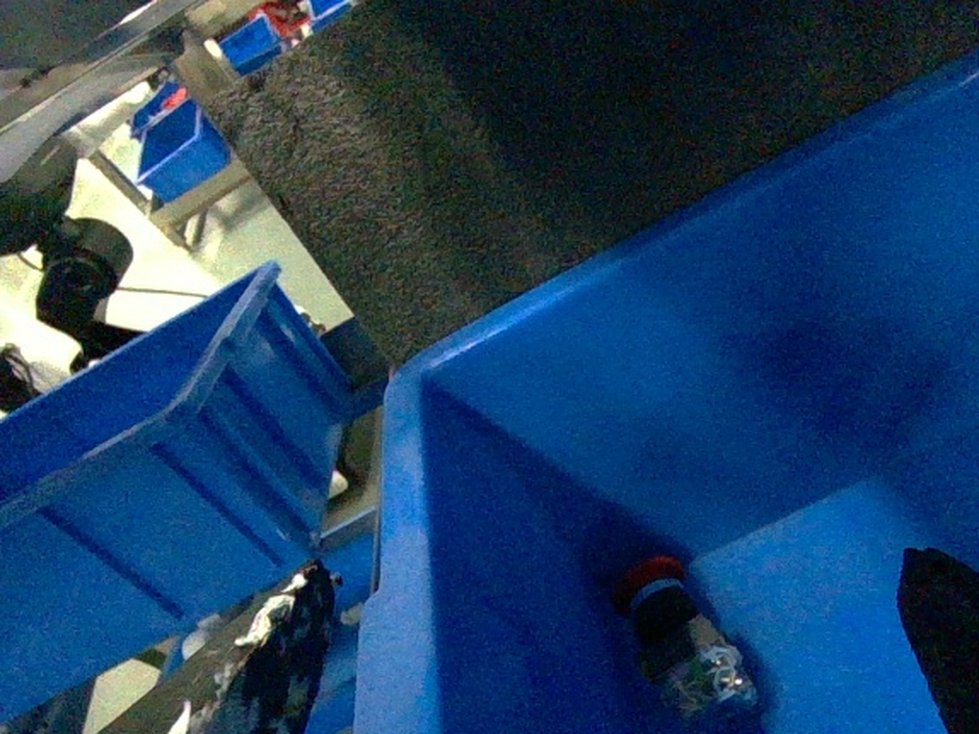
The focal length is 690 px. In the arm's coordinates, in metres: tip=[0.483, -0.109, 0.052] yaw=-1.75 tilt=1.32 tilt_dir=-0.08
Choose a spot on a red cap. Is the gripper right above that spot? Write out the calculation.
Red cap: at (660, 567)
Spot straight below the gripper: below the image
Error right in the image ≈ -0.042 m
Error up in the image ≈ 0.125 m
Image right, in the arm's axes = (cos(yaw), sin(yaw)) = (cos(-1.75), sin(-1.75)) = (-0.178, -0.984)
Image up, in the arm's axes = (-sin(yaw), cos(yaw)) = (0.984, -0.178)
Move = error right × image right + error up × image up = -0.042 × (-0.178, -0.984) + 0.125 × (0.984, -0.178) = (0.130, 0.019) m
Target = tip + move = (0.483, -0.109) + (0.130, 0.019) = (0.613, -0.090) m
Length of the move = √(0.130² + 0.019²) = 0.131 m
Lined up (within 0.02 m)? 0.131 ≥ 0.02, so no
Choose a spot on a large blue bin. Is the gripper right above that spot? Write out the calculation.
Large blue bin: at (828, 374)
Spot straight below the gripper: below the image
Error right in the image ≈ 0.055 m
Error up in the image ≈ 0.173 m
Image right, in the arm's axes = (cos(yaw), sin(yaw)) = (cos(-1.75), sin(-1.75)) = (-0.178, -0.984)
Image up, in the arm's axes = (-sin(yaw), cos(yaw)) = (0.984, -0.178)
Move = error right × image right + error up × image up = 0.055 × (-0.178, -0.984) + 0.173 × (0.984, -0.178) = (0.160, -0.085) m
Target = tip + move = (0.483, -0.109) + (0.160, -0.085) = (0.643, -0.194) m
Length of the move = √(0.160² + (-0.085)²) = 0.181 m
Lined up (within 0.02 m)? 0.181 ≥ 0.02, so no
